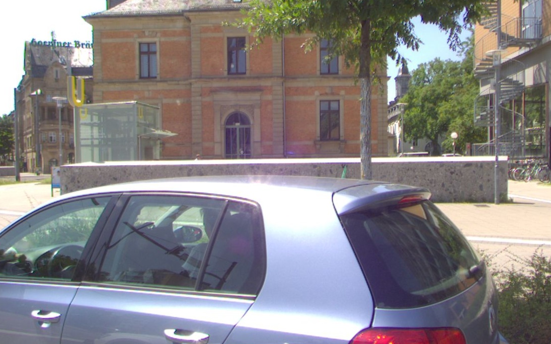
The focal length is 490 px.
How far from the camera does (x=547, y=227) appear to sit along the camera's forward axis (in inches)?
387

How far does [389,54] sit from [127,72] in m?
31.0

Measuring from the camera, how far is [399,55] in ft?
17.5

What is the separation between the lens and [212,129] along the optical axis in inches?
1291

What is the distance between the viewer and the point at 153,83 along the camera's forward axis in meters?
33.5

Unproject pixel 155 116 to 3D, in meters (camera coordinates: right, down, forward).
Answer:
(-6.53, -2.90, 26.61)

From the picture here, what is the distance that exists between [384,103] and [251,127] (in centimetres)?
898

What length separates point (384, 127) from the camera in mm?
33031

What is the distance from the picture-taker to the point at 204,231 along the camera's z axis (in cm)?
314

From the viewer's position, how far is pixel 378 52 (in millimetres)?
5182

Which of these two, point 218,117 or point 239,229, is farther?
point 218,117

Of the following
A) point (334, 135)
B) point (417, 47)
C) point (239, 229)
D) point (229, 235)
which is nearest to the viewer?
point (239, 229)

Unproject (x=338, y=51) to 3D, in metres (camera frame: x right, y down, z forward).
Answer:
(0.63, -1.17, 5.00)

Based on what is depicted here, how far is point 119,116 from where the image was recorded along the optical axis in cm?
2457

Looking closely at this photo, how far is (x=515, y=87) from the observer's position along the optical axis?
29461 mm

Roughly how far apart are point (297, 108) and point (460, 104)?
37.2 meters

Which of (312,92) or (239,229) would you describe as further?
(312,92)

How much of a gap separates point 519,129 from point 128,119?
21707 millimetres

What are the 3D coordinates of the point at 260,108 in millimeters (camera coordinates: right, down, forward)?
(-1004, -4007, 32599)

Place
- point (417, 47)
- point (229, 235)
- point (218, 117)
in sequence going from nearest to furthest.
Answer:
point (229, 235) < point (417, 47) < point (218, 117)

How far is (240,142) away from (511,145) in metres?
19.3

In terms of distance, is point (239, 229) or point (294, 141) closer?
point (239, 229)

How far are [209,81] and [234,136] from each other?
7032mm
